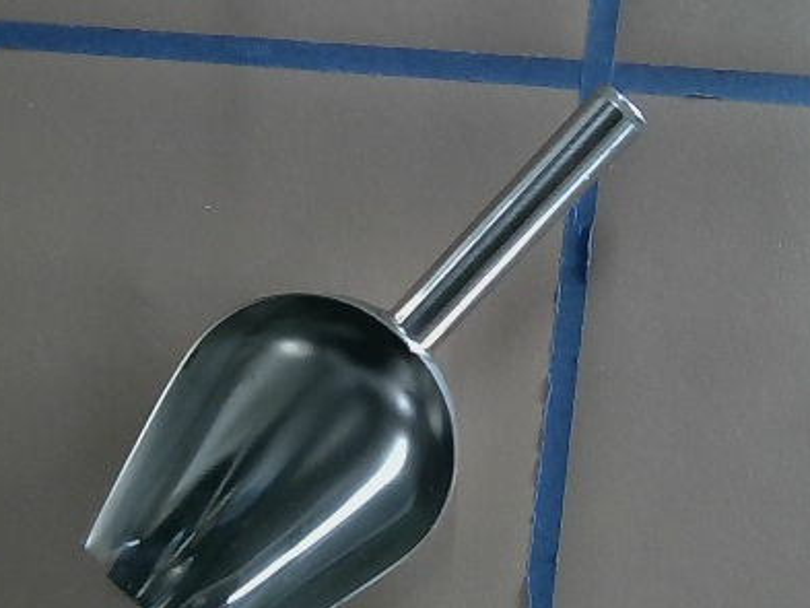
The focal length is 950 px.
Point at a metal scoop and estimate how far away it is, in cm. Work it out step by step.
Location: (287, 468)
Edge pixels: (142, 607), (638, 112)
Apparent size = √((638 − 142)² + (607 − 112)²) = 701 px
Real size ≈ 23.4 cm
Distance = focal length × real size / apparent size = 950 × 23.4 / 701 = 31.7 cm
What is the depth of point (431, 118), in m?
0.336
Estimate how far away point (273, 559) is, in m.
0.324
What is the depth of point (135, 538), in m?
0.332
